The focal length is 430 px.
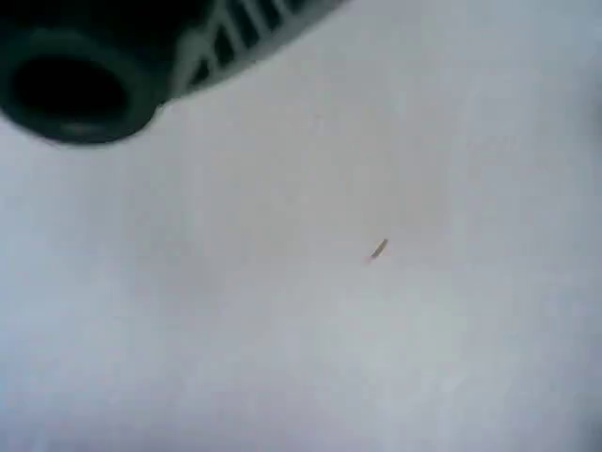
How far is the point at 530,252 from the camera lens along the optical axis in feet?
0.658

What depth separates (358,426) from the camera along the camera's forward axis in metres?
0.208

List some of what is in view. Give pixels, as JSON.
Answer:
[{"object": "black sleeve", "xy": [71, 88]}]

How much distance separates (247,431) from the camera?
218 mm

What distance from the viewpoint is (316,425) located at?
211 mm

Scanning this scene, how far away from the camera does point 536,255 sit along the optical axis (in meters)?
0.200

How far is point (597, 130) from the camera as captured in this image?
20.0 cm
